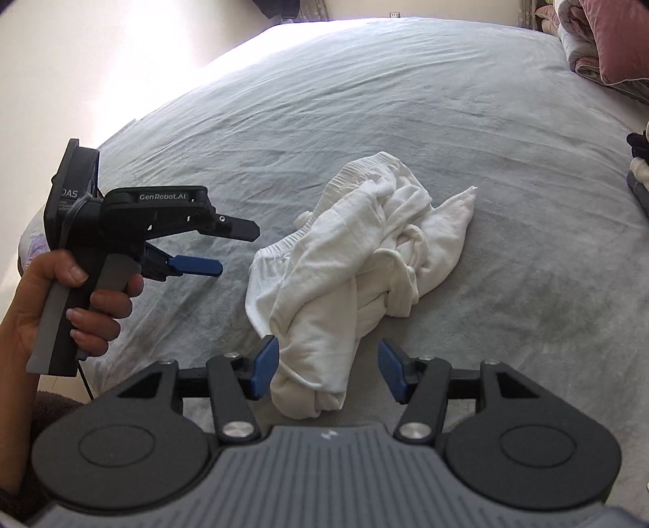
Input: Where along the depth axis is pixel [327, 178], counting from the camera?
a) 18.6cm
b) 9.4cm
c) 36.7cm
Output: c)
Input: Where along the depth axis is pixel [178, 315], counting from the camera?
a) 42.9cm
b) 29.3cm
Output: b)
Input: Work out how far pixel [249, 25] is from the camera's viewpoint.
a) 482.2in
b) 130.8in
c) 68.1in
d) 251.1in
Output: c)
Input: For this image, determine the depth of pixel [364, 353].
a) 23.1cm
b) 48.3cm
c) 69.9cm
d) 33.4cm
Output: a)
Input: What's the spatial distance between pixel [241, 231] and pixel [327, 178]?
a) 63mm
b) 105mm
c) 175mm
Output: c)
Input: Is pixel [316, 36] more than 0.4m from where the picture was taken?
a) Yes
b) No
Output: a)
